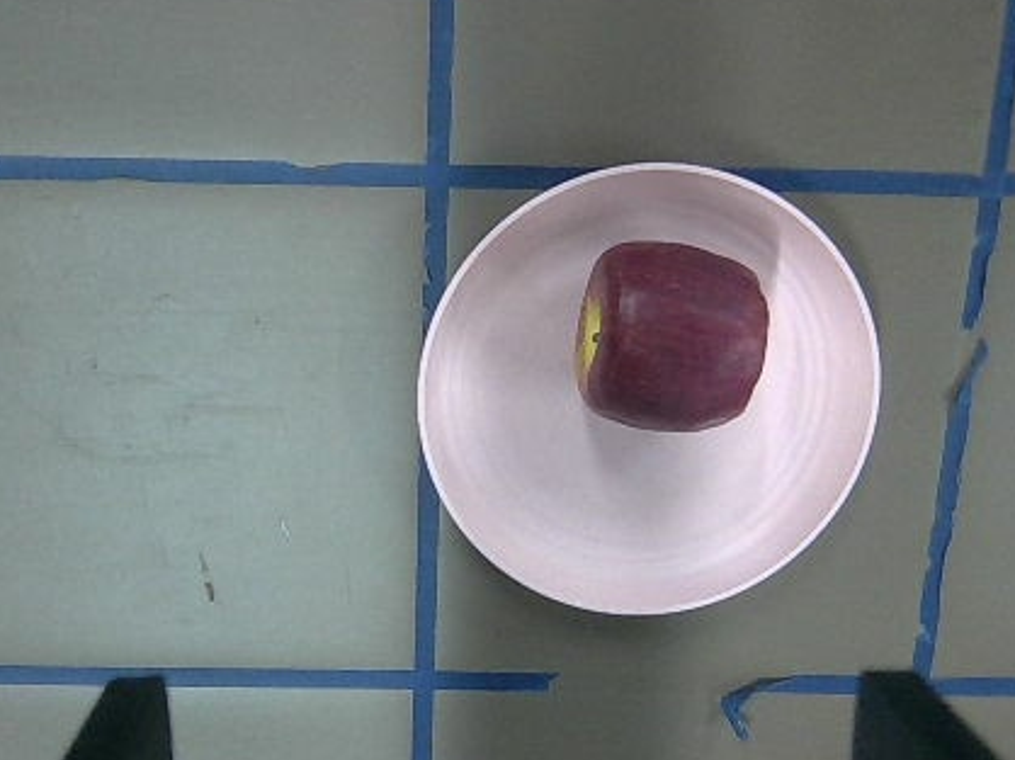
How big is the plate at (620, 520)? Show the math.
True size ≈ 19.7 cm
Edges: (418, 388), (880, 388)
Size in the image = 880 - 418 = 462 px
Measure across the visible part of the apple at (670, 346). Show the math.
True size ≈ 7.3 cm
Edges: (660, 428), (683, 242)
Size in the image = √((683 - 660)² + (428 - 242)²) = 187 px
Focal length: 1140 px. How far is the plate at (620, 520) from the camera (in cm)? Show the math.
Depth = focal length × true size / size in the image = 1140 × 19.7 / 462 = 48.6 cm
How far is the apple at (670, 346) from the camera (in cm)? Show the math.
Depth = focal length × true size / size in the image = 1140 × 7.3 / 187 = 44.5 cm
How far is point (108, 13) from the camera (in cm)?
47.2
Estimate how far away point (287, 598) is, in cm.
53.7
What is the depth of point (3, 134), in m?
0.48
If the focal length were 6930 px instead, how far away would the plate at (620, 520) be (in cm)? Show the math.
Depth = focal length × true size / size in the image = 6930 × 19.7 / 462 = 295.5 cm
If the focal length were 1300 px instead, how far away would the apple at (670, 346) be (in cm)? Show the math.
Depth = focal length × true size / size in the image = 1300 × 7.3 / 187 = 50.7 cm
